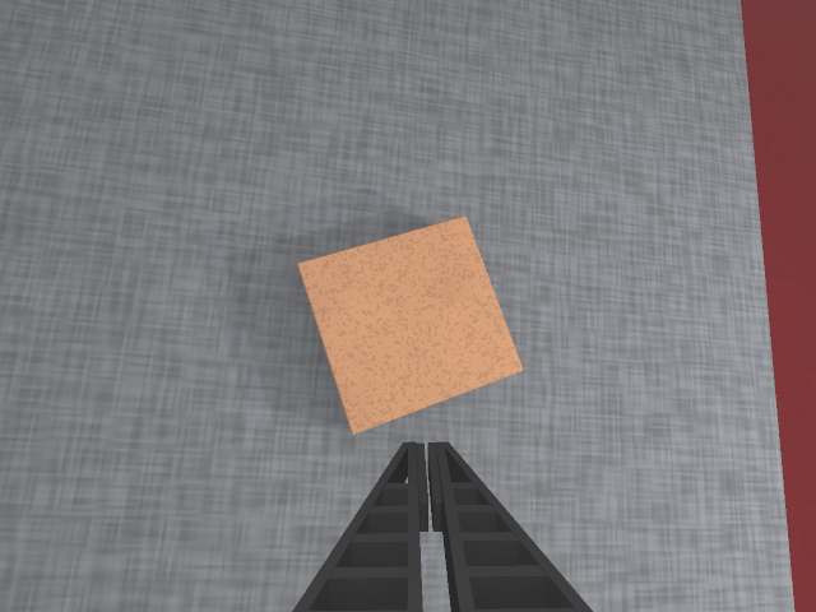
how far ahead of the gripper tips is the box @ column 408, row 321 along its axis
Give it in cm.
16.5cm
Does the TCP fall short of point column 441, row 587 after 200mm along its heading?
no
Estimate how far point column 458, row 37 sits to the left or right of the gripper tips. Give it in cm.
3.7cm right
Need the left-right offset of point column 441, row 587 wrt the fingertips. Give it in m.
0.018m right
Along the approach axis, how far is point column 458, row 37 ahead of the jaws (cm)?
29.0cm
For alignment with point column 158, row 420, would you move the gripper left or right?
left
